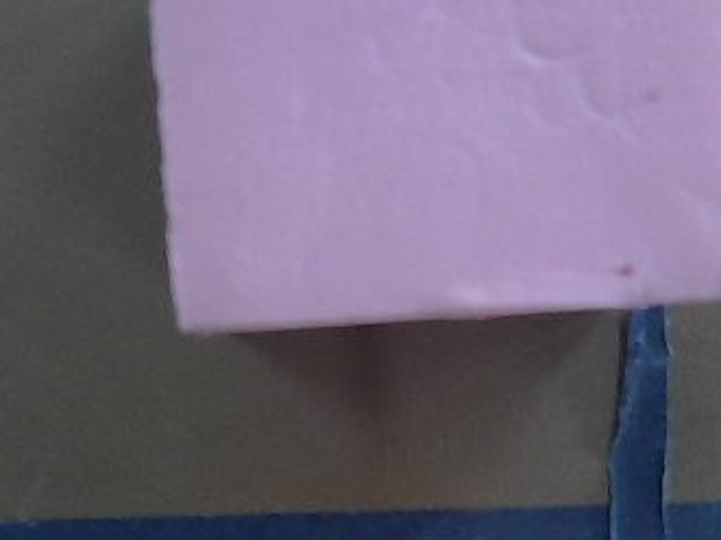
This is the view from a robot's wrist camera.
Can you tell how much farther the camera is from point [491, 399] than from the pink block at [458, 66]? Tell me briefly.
Something like 0.057 meters.
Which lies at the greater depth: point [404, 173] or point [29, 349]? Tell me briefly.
point [29, 349]
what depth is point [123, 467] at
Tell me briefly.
Its depth is about 0.158 meters.
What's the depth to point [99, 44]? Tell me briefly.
Depth: 0.163 meters.
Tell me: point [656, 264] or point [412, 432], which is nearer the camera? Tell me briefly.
Point [656, 264] is closer.
